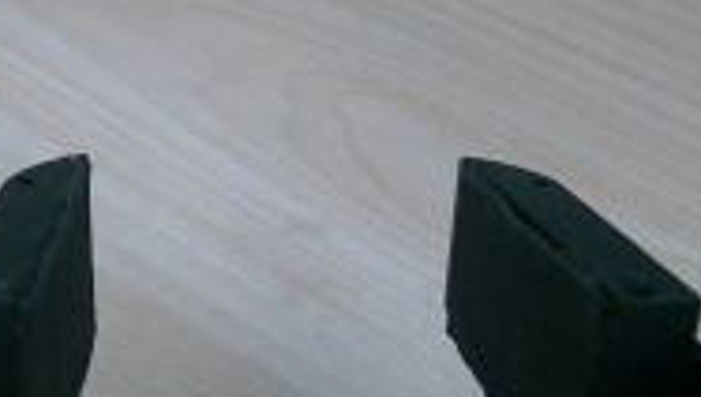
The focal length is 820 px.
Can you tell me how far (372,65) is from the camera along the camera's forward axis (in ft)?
0.680

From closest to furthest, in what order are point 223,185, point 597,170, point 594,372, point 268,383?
point 594,372 → point 268,383 → point 223,185 → point 597,170

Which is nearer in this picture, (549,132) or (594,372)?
(594,372)

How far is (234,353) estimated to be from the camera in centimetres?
16.2

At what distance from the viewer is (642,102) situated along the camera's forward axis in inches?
8.62

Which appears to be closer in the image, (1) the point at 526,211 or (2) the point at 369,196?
(1) the point at 526,211

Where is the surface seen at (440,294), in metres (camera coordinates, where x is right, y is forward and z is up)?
(0.018, 0.179, -0.020)

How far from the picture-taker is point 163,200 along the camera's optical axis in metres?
0.176

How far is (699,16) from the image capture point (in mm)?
239

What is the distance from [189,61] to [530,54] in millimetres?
88

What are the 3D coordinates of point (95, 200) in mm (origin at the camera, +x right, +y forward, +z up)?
(-55, 171, 0)

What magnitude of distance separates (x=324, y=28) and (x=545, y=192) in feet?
0.415

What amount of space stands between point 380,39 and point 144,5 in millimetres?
61

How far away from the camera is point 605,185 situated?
20.3 centimetres

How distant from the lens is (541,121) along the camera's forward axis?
0.685 feet

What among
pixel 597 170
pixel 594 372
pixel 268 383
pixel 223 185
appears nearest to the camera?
pixel 594 372

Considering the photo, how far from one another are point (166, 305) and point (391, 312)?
0.046 metres

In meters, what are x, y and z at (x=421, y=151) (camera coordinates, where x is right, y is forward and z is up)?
(0.016, 0.197, 0.011)

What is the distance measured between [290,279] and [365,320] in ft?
0.057

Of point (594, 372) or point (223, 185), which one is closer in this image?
point (594, 372)

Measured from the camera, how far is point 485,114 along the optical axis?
0.678 ft

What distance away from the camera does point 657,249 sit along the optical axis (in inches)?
7.74

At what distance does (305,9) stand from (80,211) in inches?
5.30
